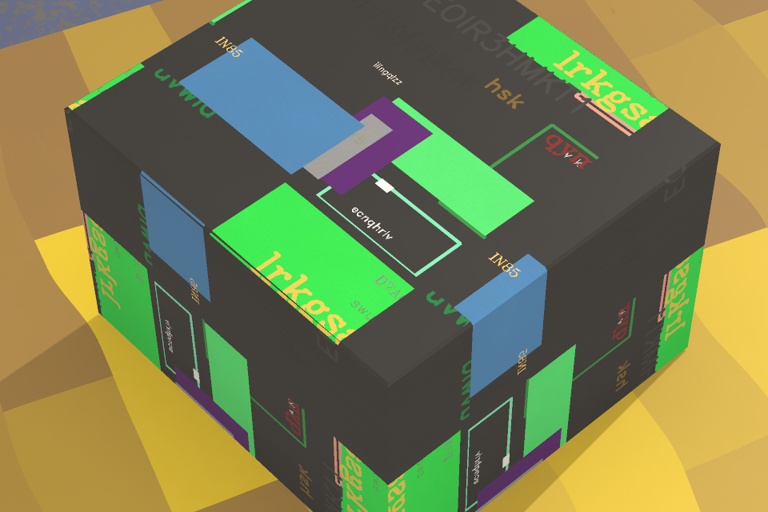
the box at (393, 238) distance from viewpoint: 0.525 meters.
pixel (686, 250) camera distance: 0.570 meters.
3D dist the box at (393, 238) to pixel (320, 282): 0.023 meters.
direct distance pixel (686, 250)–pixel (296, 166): 0.109 meters.
